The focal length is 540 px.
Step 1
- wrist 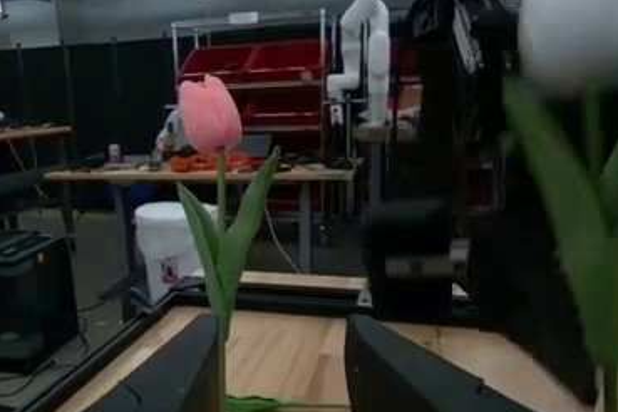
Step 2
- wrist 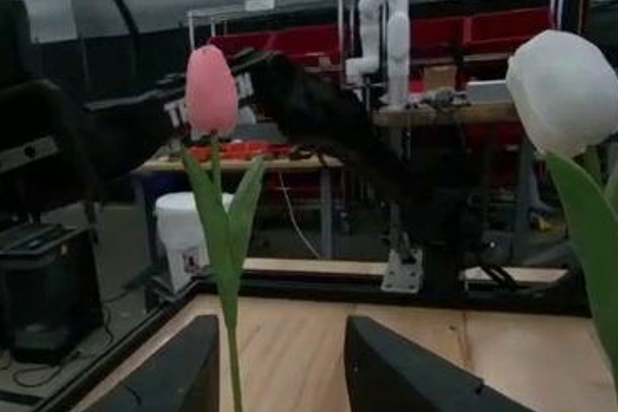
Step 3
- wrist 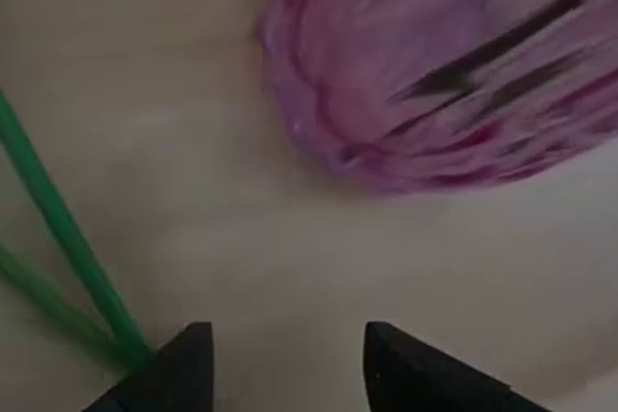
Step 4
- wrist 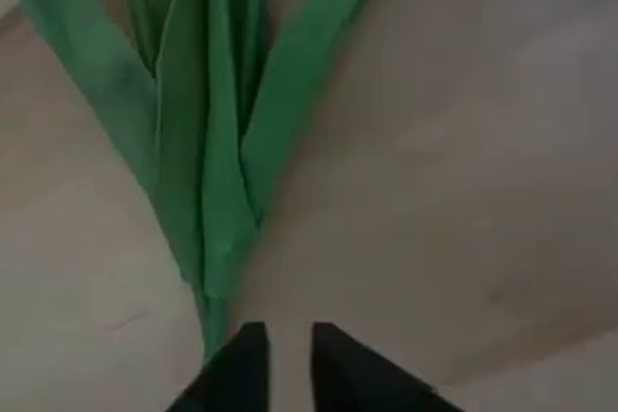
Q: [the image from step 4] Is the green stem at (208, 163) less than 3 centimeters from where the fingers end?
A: No.
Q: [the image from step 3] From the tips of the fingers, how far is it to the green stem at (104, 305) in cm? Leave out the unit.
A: 4.2
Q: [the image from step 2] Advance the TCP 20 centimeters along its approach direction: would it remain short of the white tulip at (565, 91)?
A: No.
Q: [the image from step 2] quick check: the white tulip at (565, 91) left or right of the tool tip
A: right
